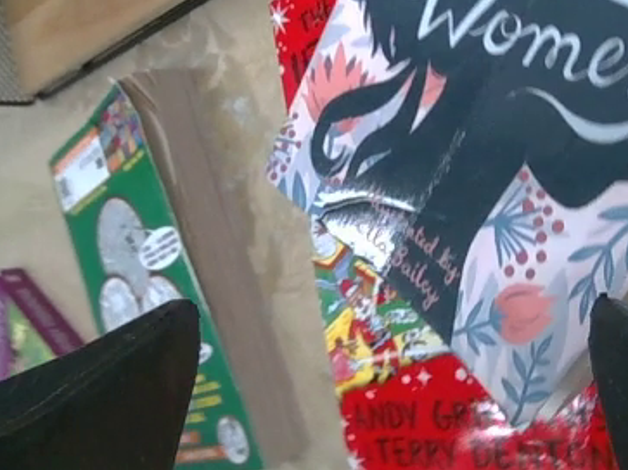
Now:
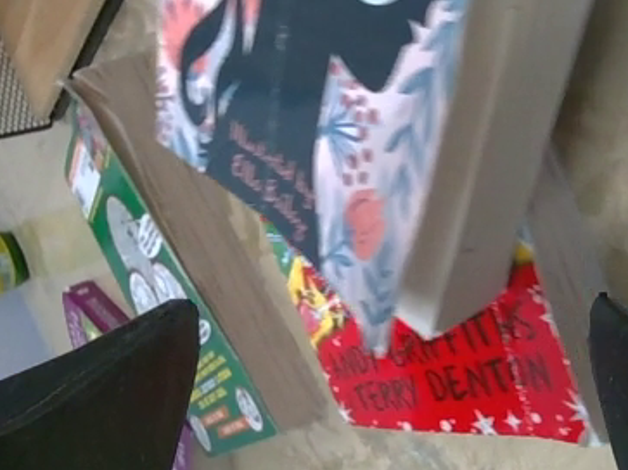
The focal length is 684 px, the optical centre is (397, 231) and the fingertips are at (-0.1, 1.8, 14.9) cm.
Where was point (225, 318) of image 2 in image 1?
[233, 346]
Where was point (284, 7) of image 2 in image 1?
[476, 108]
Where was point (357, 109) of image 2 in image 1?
[538, 215]
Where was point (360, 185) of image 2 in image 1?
[524, 280]
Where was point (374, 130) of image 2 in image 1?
[554, 237]
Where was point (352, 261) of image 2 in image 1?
[495, 341]
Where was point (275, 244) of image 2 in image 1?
[326, 291]
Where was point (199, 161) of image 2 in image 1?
[313, 208]
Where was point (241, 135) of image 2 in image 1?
[378, 199]
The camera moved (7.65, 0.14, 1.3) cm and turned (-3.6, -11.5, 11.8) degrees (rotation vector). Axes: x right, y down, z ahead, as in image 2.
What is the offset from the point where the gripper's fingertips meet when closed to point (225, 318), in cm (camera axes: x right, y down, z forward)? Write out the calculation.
In image 1: (233, 346)
Lens distortion: small
With the camera's turn undone = (233, 346) rotated by (3.6, 11.5, -11.8) degrees = (395, 316)
Parallax in x = 395 - 225 = 170 px
Pixels from centre = 395 - 397 = -2 px
Depth = (focal length * move right - pixels from centre * move ahead) / parallax = (684 * 7.65 - (-2) * 1.3) / 170 = (5232.6 - (-2.6)) / 170 = 5235.2 / 170 = 30.8 cm
Right of the camera = (x - centre x) * depth / focal length = (225 - 397) * 30.8 / 684 = -7.7 cm
Down from the camera = (y - centre y) * depth / focal length = (318 - 231) * 30.8 / 684 = 3.9 cm
From the fingertips = (right, down, depth) - fingertips = (-7.7, 3.9, 30.8) - (-0.1, 1.8, 14.9) = (-7.6, 2.1, 15.9) cm
If I closed now, would that point be between the fingertips? no
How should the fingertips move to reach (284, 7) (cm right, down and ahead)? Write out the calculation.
In image 1: (476, 108)
Lens distortion: small
With the camera's turn undone = (476, 108) rotated by (3.6, 11.5, -11.8) degrees = (588, 28)
Parallax in x = 588 - 284 = 304 px
Pixels from centre = 588 - 397 = 191 px
Depth = (focal length * move right - pixels from centre * move ahead) / parallax = (684 * 7.65 - 191 * 1.3) / 304 = (5232.6 - 248.3) / 304 = 4984.3 / 304 = 16.4 cm
Right of the camera = (x - centre x) * depth / focal length = (284 - 397) * 16.4 / 684 = -2.7 cm
Down from the camera = (y - centre y) * depth / focal length = (7 - 231) * 16.4 / 684 = -5.4 cm
From the fingertips = (right, down, depth) - fingertips = (-2.7, -5.4, 16.4) - (-0.1, 1.8, 14.9) = (-2.6, -7.2, 1.5) cm
If I closed now, would that point be between the fingertips? no
